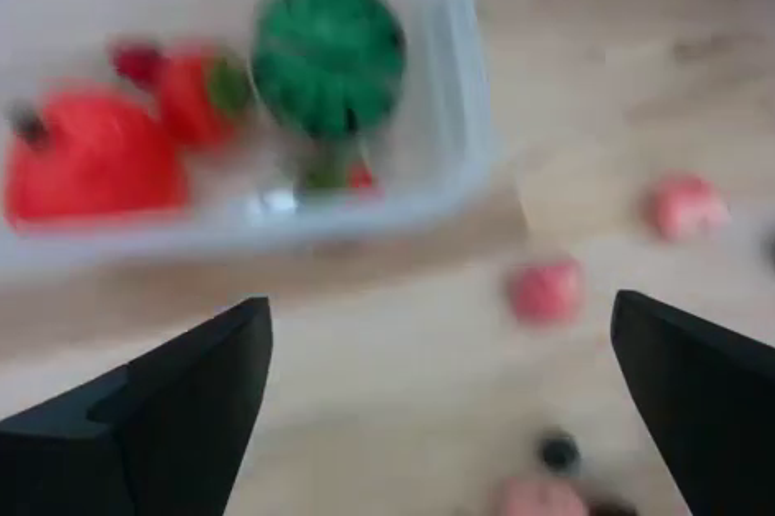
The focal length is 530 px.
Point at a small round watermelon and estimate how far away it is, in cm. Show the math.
Location: (331, 41)
Endpoints: (254, 46), (405, 67)
Apparent size = √((405 − 254)² + (67 − 46)²) = 152 px
Physical size ≈ 5.8 cm
Depth = focal length × physical size / apparent size = 530 × 5.8 / 152 = 20.2 cm
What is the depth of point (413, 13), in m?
0.265
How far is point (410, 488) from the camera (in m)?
0.219
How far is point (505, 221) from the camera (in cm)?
24.7
